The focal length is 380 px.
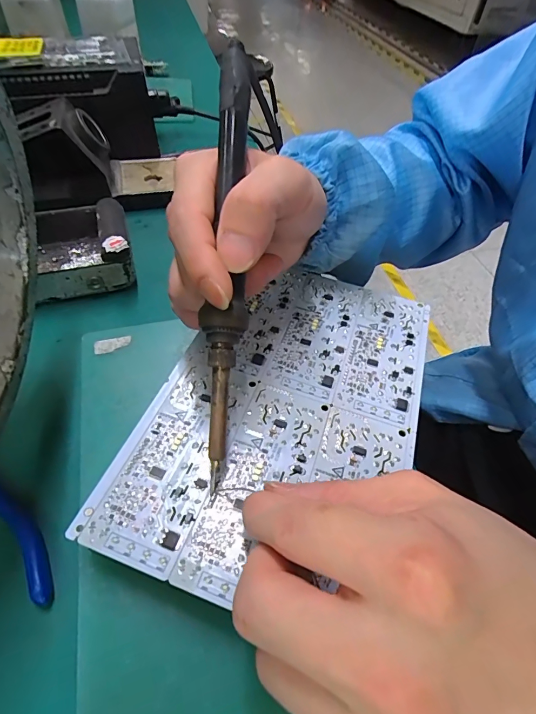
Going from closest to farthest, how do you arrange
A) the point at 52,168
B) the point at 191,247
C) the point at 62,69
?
the point at 191,247 → the point at 62,69 → the point at 52,168

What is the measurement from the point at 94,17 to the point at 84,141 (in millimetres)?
232

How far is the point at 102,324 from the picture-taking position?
0.264 meters

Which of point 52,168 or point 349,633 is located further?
point 52,168

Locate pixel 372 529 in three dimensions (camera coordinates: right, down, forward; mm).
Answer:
(29, 49, 107)

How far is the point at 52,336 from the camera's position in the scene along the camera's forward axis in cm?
25.9

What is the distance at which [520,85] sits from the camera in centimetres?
24.1

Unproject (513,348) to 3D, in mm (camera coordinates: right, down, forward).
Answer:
(191, -7, 298)

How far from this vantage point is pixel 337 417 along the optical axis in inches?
8.07

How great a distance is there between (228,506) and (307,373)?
0.087 meters

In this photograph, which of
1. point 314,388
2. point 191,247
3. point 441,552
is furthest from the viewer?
point 314,388

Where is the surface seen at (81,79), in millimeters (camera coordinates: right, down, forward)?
(-163, -243, 334)

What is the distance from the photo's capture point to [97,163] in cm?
33.0

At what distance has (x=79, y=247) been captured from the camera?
0.318m

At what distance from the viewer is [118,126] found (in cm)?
40.4

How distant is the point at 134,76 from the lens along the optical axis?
1.132 feet

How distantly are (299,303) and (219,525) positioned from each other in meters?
0.149

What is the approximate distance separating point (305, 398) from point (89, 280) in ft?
0.583

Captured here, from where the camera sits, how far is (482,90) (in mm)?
276

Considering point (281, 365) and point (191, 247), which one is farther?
point (281, 365)

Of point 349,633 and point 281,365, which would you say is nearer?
point 349,633

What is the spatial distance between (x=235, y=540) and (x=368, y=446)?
80mm

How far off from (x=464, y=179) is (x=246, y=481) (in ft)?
0.951
